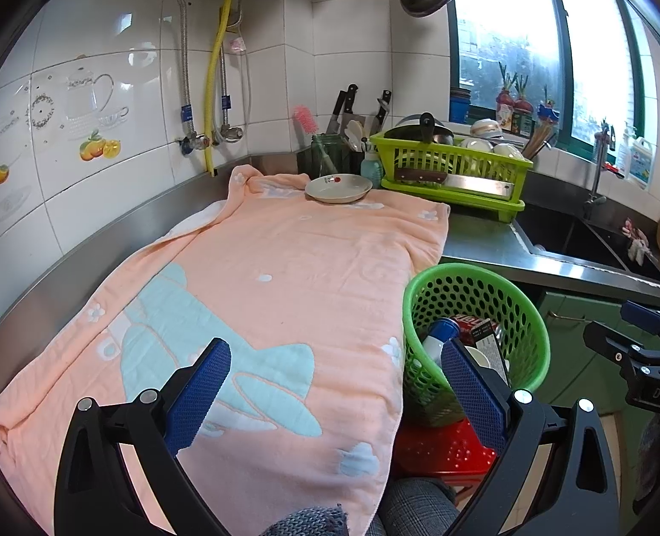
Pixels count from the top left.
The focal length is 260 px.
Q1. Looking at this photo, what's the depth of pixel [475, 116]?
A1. Roughly 73.0 cm.

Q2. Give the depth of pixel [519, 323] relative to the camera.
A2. About 38.8 cm from the camera.

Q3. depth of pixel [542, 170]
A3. It's about 67.8 cm away.

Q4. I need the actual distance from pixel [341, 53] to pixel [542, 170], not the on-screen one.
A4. roughly 83.9 cm

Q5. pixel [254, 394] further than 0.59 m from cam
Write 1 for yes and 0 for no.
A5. 0

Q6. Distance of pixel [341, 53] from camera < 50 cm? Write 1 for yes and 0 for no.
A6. 0

